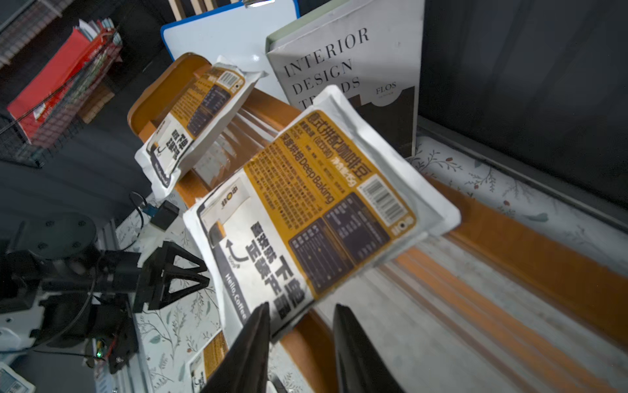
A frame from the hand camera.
Fingers closer to the barcode near x=376, y=191 or the book near x=354, y=46? barcode
